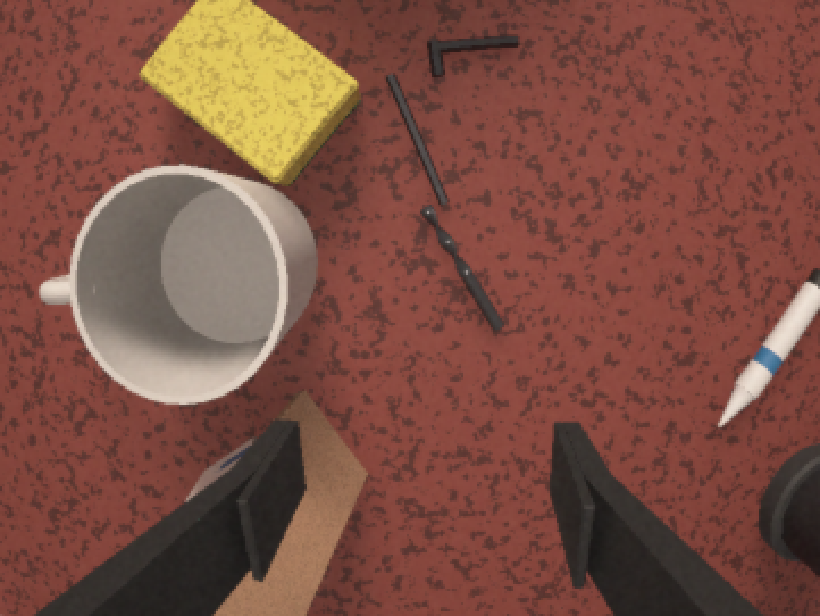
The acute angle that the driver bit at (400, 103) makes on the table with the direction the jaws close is 67°.
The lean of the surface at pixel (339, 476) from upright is 16°.
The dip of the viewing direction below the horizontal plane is 81°.
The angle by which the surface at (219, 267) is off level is 0°.
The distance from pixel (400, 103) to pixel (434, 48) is 3.4 centimetres.
